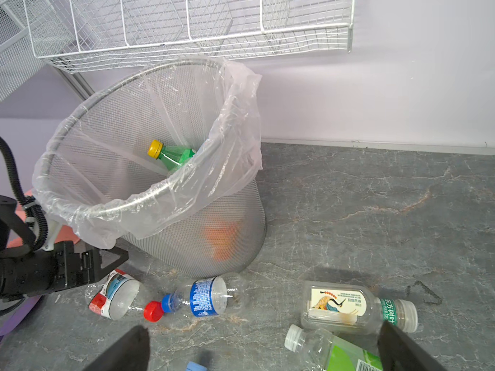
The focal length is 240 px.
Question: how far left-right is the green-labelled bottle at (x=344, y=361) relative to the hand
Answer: 10.7 centimetres to the right

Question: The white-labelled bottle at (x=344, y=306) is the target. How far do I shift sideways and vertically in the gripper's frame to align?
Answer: 11.8 centimetres to the right and 19.3 centimetres down

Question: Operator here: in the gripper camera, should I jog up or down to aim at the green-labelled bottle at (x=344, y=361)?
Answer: down

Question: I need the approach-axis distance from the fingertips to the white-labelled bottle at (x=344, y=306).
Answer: 18.1 centimetres

